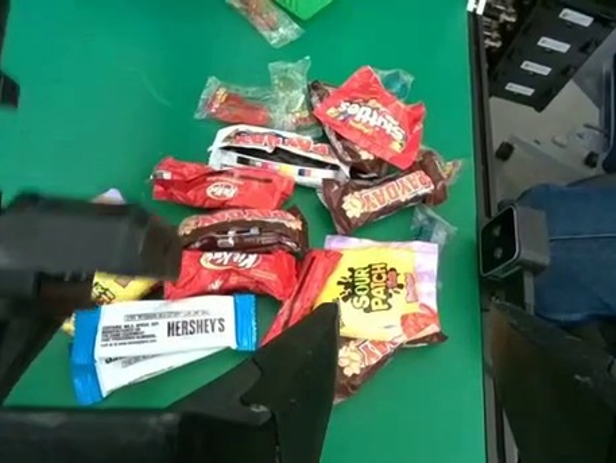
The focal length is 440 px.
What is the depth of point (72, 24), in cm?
33.8
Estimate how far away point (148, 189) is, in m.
0.293
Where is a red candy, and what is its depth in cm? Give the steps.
Pixel: (197, 186)
Opposite edges: (151, 177), (288, 196)
Apparent span = sqrt((288 - 151)^2 + (196 - 177)^2) = 138 px
Real span: about 9.0 cm
Distance = focal length * real span / apparent span = 440 * 9.0 / 138 = 28.7 cm
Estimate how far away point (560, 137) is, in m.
1.140
